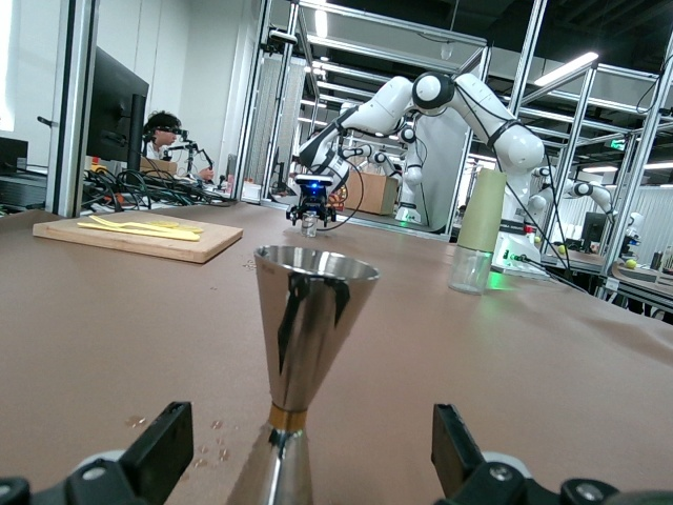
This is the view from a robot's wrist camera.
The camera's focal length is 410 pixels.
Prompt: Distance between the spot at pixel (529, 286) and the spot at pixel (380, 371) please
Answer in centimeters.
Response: approx 80 centimeters

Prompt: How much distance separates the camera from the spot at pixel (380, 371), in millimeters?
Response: It's roughly 343 millimeters from the lens.

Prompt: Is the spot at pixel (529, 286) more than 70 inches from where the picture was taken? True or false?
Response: False

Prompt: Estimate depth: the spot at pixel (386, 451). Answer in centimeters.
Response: Around 24 centimeters.

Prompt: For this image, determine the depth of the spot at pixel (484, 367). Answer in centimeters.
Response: It's about 40 centimeters away.

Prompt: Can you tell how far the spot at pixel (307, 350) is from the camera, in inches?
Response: Close to 6 inches.

